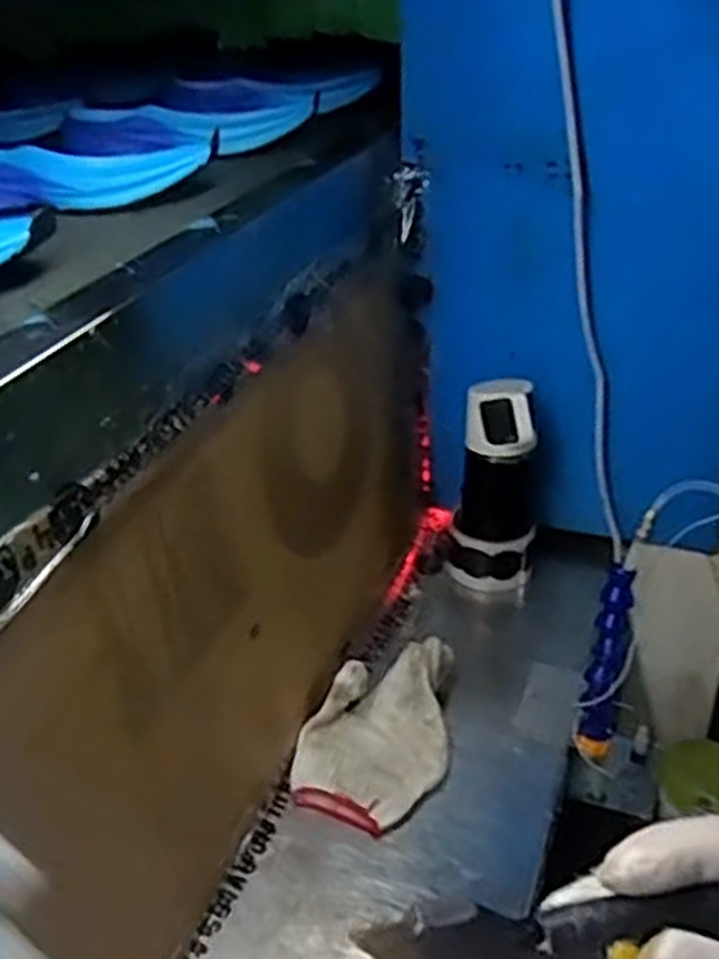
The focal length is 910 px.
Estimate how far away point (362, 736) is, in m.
0.69
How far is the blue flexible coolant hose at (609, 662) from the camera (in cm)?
68.4
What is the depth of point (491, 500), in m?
0.82
